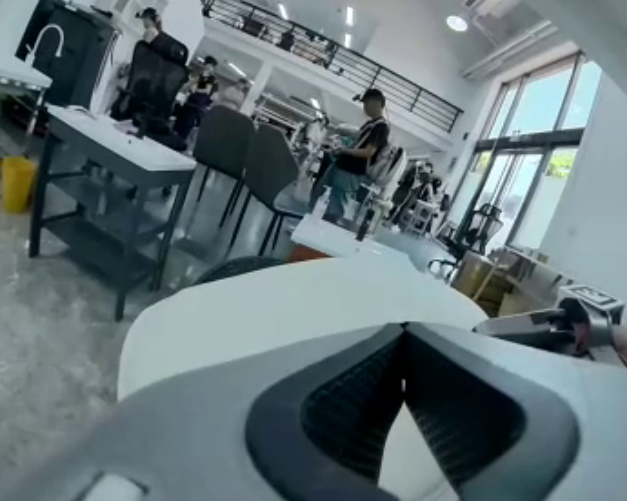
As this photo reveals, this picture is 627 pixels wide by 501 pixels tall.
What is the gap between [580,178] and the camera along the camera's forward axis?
2080 mm

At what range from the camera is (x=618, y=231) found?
5.049 feet

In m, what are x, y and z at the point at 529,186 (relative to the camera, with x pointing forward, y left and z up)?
(3.275, -3.305, 0.908)

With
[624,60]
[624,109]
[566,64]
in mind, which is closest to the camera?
[624,60]

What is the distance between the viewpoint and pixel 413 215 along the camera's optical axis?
5.206 m

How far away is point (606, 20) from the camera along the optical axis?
69.9cm

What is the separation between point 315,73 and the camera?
233.21 inches

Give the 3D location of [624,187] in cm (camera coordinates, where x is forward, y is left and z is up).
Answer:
(149.7, -295.3, 46.6)

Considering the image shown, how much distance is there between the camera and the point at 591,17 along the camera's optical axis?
73.5 cm

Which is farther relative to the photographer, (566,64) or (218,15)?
(218,15)

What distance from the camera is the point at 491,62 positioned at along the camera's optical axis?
4344 mm

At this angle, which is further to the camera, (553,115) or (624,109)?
(553,115)

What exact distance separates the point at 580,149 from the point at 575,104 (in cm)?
126.5

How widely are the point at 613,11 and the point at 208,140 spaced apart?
298.7cm

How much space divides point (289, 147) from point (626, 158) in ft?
10.631

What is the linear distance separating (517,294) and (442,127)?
5.110m

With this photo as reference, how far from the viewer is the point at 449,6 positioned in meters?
4.052
